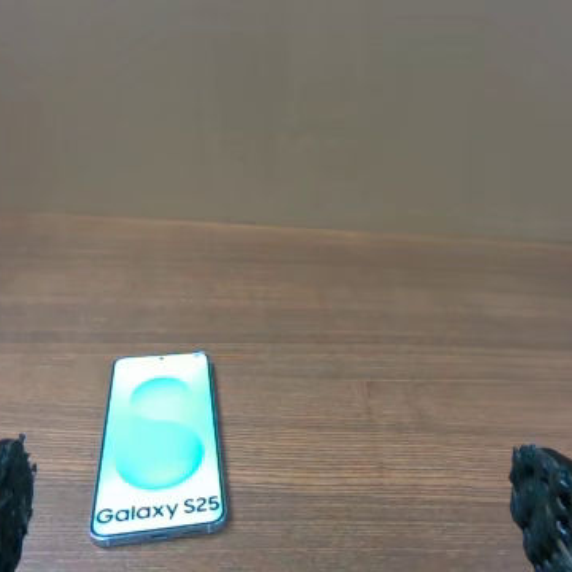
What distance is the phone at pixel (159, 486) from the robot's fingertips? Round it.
21 cm
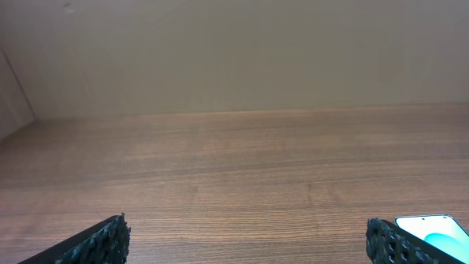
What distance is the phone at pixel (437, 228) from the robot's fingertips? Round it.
30 cm
